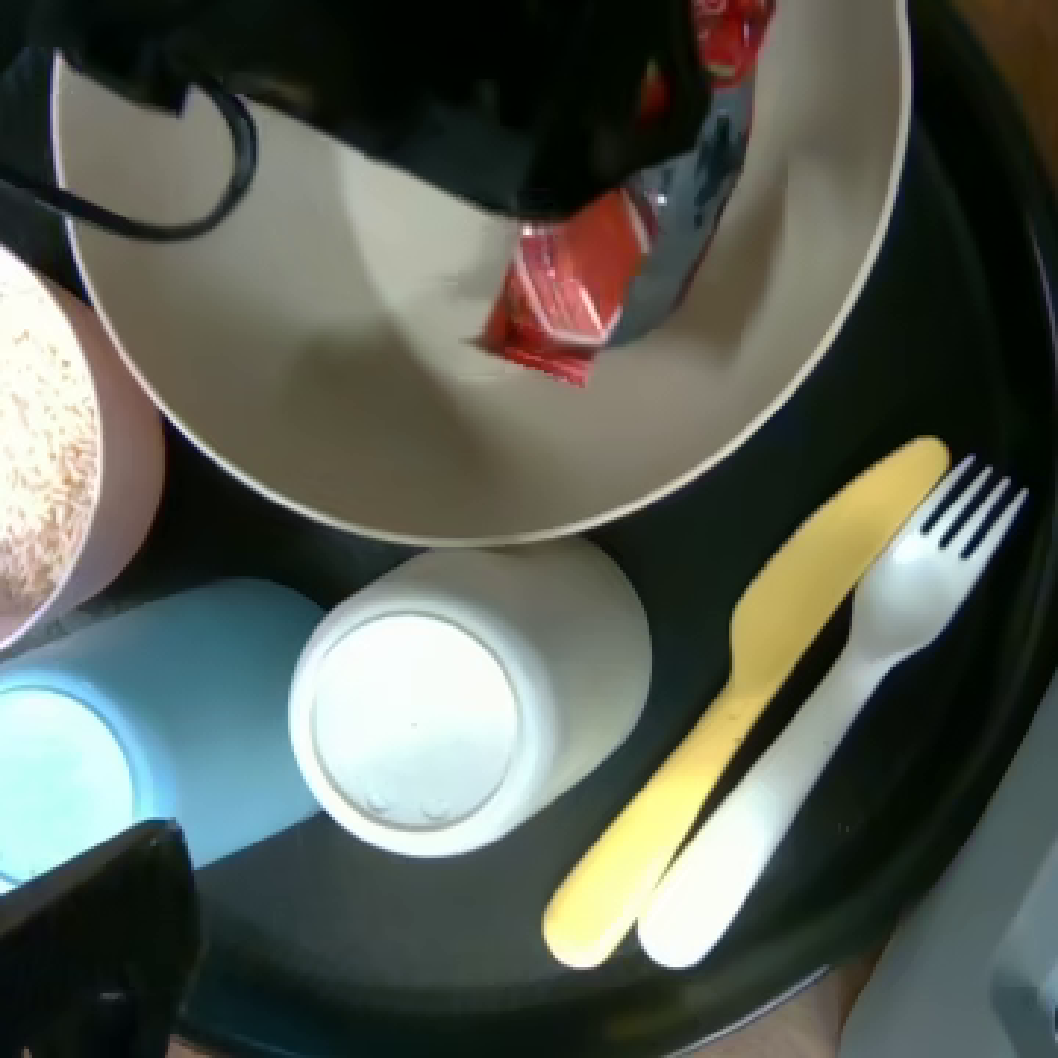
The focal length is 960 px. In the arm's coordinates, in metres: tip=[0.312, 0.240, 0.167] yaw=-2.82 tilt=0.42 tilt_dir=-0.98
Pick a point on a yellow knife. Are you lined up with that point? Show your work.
Yellow knife: at (733, 706)
Where the gripper would land: (715, 637)
Gap right in the image ≈ 0.005 m
Gap up in the image ≈ -0.019 m
Image right, in the arm's axes = (cos(yaw), sin(yaw)) = (cos(-2.82), sin(-2.82)) = (-0.949, -0.316)
Image up, in the arm's axes = (-sin(yaw), cos(yaw)) = (0.316, -0.949)
Move = gap right × image right + gap up × image up = 0.005 × (-0.949, -0.316) + (-0.019) × (0.316, -0.949) = (-0.011, 0.016) m
New position = tip + move = (0.312, 0.240) + (-0.011, 0.016) = (0.301, 0.256) m
Distance to move = √((-0.011)² + 0.016²) = 0.019 m
Lined up (within 0.02 m)? 0.019 < 0.02, so yes
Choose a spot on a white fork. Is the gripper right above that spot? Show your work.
White fork: at (850, 692)
Where the gripper would land: (715, 637)
Gap right in the image ≈ 0.036 m
Gap up in the image ≈ -0.013 m
Image right, in the arm's axes = (cos(yaw), sin(yaw)) = (cos(-2.82), sin(-2.82)) = (-0.949, -0.316)
Image up, in the arm's axes = (-sin(yaw), cos(yaw)) = (0.316, -0.949)
Move = gap right × image right + gap up × image up = 0.036 × (-0.949, -0.316) + (-0.013) × (0.316, -0.949) = (-0.038, 0.001) m
New position = tip + move = (0.312, 0.240) + (-0.038, 0.001) = (0.274, 0.241) m
Distance to move = √((-0.038)² + 0.001²) = 0.038 m
Lined up (within 0.02 m)? 0.038 ≥ 0.02, so no
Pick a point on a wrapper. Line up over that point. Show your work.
Wrapper: at (586, 280)
Where the gripper would land: (715, 637)
Gap right in the image ≈ -0.025 m
Gap up in the image ≈ 0.085 m
Image right, in the arm's axes = (cos(yaw), sin(yaw)) = (cos(-2.82), sin(-2.82)) = (-0.949, -0.316)
Image up, in the arm's axes = (-sin(yaw), cos(yaw)) = (0.316, -0.949)
Move = gap right × image right + gap up × image up = -0.025 × (-0.949, -0.316) + 0.085 × (0.316, -0.949) = (0.051, -0.073) m
New position = tip + move = (0.312, 0.240) + (0.051, -0.073) = (0.363, 0.167) m
Distance to move = √(0.051² + (-0.073)²) = 0.089 m
Lined up to begin with (within 0.02 m)? 0.089 ≥ 0.02, so no
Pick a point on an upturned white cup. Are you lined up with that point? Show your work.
Upturned white cup: at (412, 721)
Where the gripper would land: (715, 637)
Gap right in the image ≈ -0.057 m
Gap up in the image ≈ -0.006 m
Image right, in the arm's axes = (cos(yaw), sin(yaw)) = (cos(-2.82), sin(-2.82)) = (-0.949, -0.316)
Image up, in the arm's axes = (-sin(yaw), cos(yaw)) = (0.316, -0.949)
Move = gap right × image right + gap up × image up = -0.057 × (-0.949, -0.316) + (-0.006) × (0.316, -0.949) = (0.052, 0.024) m
New position = tip + move = (0.312, 0.240) + (0.052, 0.024) = (0.364, 0.264) m
Distance to move = √(0.052² + 0.024²) = 0.057 m
Lined up (within 0.02 m)? 0.057 ≥ 0.02, so no
